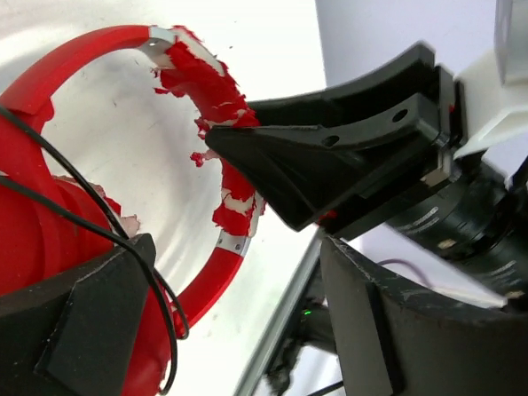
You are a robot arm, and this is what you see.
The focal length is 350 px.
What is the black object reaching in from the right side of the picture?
It looks like another robotic gripper with black jaws.
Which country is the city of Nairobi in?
Kenya
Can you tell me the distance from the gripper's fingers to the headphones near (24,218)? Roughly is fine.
79 mm
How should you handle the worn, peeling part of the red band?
Gently, without scraping it
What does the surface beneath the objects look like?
It is a plain white, smooth-looking surface.
